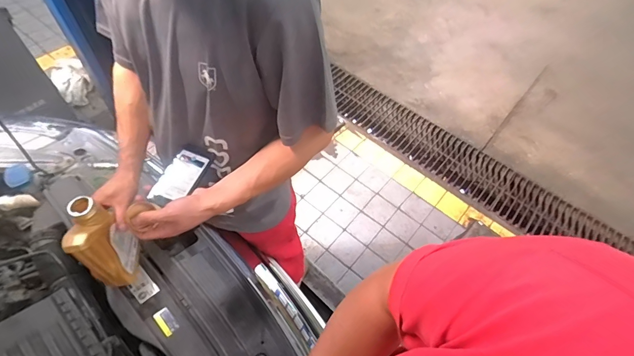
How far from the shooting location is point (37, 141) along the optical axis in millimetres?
1077

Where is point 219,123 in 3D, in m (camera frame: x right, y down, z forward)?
(-0.176, -0.098, 0.656)

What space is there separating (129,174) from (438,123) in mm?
2166

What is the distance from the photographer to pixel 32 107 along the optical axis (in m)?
1.811

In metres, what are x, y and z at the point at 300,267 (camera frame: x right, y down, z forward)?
(-0.063, 0.349, 1.373)

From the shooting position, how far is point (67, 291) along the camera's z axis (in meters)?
0.827

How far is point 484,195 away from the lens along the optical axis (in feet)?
8.038

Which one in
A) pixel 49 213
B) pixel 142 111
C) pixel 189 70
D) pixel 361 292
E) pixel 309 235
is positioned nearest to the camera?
pixel 361 292

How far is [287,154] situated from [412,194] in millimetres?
1546

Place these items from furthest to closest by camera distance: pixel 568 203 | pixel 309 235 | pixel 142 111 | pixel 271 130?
pixel 568 203 > pixel 309 235 > pixel 142 111 > pixel 271 130

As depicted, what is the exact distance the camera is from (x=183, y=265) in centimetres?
88.2

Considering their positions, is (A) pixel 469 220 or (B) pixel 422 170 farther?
(B) pixel 422 170

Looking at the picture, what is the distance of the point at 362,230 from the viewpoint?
6.288 ft

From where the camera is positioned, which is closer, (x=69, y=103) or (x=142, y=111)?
(x=142, y=111)

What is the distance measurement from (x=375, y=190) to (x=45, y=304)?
161.0 centimetres

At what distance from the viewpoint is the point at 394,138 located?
2.758 meters

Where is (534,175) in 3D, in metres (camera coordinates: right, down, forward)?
(1.442, -0.016, 2.292)

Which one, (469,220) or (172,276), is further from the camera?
(469,220)

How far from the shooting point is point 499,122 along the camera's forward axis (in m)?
2.602

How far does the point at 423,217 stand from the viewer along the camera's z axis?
1.964 m

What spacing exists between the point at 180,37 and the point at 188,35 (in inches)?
0.59

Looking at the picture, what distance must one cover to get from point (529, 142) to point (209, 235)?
2.258 metres

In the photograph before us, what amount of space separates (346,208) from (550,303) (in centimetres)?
178.5
